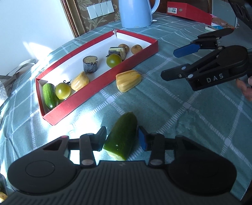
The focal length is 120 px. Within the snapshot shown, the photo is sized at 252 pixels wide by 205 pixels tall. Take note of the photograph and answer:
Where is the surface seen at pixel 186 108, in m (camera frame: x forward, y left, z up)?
(0.175, -0.107, -0.015)

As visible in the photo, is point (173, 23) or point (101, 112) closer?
point (101, 112)

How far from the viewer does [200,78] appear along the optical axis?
0.10 meters

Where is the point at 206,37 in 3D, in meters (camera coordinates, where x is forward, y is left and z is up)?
(0.150, -0.153, 0.114)

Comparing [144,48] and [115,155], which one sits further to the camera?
[144,48]

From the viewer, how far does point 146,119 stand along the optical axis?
17.8 cm

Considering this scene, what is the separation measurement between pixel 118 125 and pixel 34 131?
19.3cm

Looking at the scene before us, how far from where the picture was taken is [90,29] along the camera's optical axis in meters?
0.60

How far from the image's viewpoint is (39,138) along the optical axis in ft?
0.60

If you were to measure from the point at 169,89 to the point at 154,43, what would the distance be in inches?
5.07

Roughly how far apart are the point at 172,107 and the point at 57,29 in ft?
2.40

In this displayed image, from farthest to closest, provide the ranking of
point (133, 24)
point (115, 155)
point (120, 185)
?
point (133, 24) > point (115, 155) > point (120, 185)

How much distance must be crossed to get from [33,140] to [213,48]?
1.251 feet

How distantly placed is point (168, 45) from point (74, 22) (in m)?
0.52

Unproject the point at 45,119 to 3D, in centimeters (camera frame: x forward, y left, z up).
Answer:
(17.5, 13.7, -3.4)

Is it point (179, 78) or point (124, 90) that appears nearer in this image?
point (179, 78)

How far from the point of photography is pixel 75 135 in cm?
18.0

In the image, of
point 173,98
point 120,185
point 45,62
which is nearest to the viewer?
point 120,185

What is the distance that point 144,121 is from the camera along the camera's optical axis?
0.18 meters

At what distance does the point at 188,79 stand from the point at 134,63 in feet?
0.52

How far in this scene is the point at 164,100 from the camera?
19.4 cm

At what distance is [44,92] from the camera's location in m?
0.22

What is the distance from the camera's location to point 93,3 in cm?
50.4
